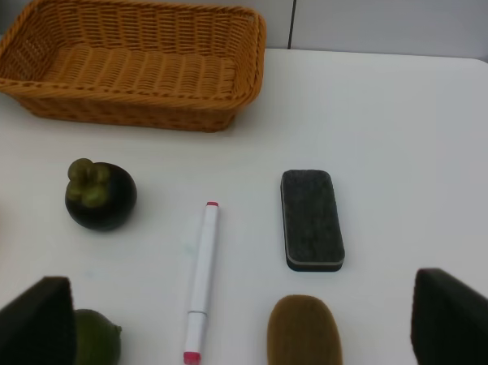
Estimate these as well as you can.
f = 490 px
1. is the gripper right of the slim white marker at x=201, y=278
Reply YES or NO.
YES
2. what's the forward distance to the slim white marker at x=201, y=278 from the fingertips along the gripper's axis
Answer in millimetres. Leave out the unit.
250
